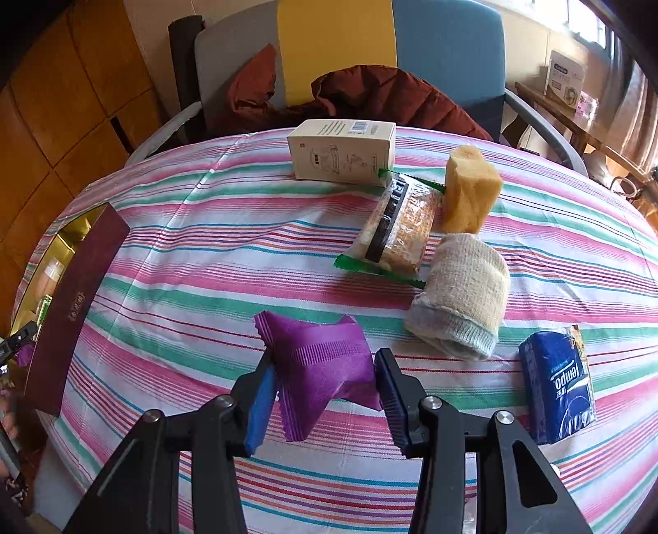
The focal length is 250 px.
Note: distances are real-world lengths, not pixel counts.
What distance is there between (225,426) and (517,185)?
0.35m

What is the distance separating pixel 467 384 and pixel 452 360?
0.02 metres

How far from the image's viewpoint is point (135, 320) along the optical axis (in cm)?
18.0

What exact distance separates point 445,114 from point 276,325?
49.0cm

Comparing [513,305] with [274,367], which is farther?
[513,305]

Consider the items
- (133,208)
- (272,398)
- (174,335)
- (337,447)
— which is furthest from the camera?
(133,208)

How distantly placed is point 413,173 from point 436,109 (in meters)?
0.27

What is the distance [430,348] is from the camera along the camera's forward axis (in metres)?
0.15

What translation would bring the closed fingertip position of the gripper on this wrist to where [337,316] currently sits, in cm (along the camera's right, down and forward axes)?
(0.6, -1.8, 3.6)

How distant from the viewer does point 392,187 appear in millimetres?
182

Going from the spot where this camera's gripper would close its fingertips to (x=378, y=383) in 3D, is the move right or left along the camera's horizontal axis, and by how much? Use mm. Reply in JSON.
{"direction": "right", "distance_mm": 21}

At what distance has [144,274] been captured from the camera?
21.0 centimetres

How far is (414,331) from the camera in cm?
14.0

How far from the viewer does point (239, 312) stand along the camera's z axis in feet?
0.57

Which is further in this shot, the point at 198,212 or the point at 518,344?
the point at 198,212

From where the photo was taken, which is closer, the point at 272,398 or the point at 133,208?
the point at 272,398

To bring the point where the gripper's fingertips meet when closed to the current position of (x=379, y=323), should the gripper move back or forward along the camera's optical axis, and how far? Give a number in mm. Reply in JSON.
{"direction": "forward", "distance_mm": 31}

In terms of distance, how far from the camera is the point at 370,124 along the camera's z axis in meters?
0.21

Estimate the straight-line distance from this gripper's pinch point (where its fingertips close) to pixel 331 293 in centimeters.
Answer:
5.6

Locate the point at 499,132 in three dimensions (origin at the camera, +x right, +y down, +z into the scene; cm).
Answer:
(61.3, -55.3, 61.6)

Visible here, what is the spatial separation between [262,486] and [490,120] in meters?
1.04

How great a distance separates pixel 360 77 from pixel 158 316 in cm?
52.1

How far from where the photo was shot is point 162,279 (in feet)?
0.66

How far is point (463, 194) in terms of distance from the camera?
16.0cm

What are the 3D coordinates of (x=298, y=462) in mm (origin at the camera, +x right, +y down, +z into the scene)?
(-16, 99, 118)

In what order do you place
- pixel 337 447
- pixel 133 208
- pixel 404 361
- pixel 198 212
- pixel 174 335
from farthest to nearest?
pixel 133 208 → pixel 198 212 → pixel 174 335 → pixel 404 361 → pixel 337 447

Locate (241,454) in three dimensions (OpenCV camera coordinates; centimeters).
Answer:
(-2.6, 5.1, 6.2)
